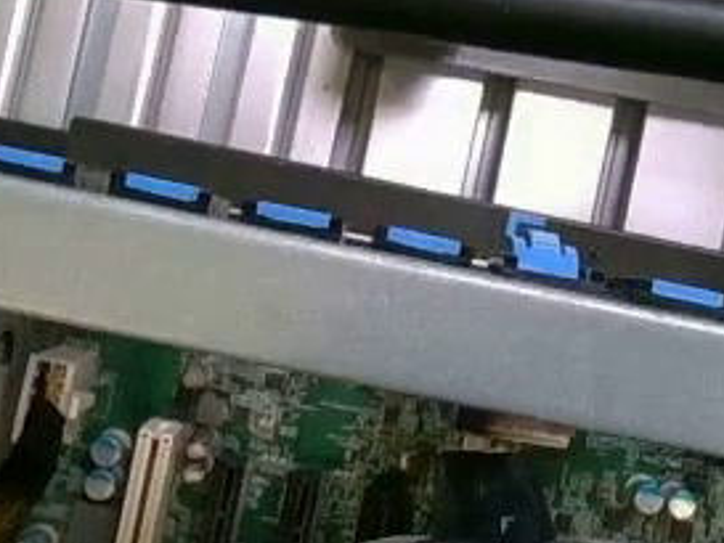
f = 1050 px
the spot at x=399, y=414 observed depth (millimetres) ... 289
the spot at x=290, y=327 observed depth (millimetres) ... 135
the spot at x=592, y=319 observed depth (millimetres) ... 135
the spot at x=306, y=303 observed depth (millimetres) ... 135
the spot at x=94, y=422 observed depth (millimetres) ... 291
